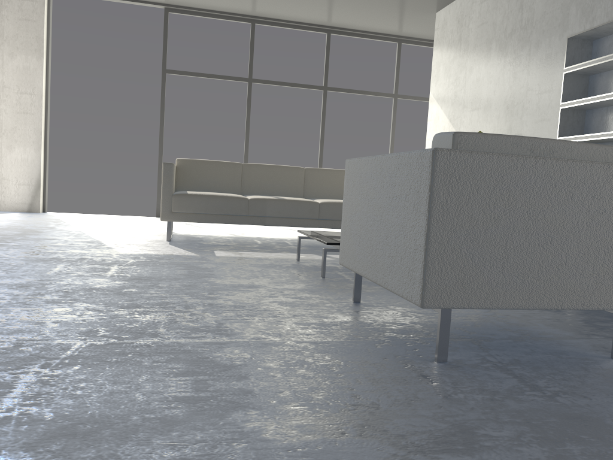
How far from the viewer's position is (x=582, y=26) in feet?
12.2

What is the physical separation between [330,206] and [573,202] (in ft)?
9.17

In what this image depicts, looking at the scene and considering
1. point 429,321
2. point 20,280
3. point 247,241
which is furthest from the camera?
point 247,241

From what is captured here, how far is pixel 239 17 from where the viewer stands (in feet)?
21.1

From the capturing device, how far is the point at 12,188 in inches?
232

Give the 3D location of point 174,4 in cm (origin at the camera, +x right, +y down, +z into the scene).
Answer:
(-154, -263, 619)

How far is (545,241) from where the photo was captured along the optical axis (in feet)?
4.97

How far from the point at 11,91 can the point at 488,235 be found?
5.92 meters

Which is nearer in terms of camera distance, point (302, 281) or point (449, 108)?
point (302, 281)

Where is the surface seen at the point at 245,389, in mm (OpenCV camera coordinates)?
(-138, 362, 1209)

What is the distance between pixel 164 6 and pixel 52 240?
370 centimetres

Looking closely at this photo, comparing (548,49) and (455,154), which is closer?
(455,154)

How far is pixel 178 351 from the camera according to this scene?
1446 mm

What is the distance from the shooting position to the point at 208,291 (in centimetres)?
225

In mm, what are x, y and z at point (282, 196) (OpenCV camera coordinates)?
(-218, -304, 4778)

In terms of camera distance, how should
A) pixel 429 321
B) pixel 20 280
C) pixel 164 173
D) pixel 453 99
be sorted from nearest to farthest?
pixel 429 321, pixel 20 280, pixel 164 173, pixel 453 99

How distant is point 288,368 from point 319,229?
15.9ft

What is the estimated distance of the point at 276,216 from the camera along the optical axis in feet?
13.7

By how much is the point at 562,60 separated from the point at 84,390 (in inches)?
155

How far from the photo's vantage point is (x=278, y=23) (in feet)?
21.5

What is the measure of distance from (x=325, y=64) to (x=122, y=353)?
589 cm

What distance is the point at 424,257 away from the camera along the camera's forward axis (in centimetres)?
144

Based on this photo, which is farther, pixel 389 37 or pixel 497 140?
pixel 389 37
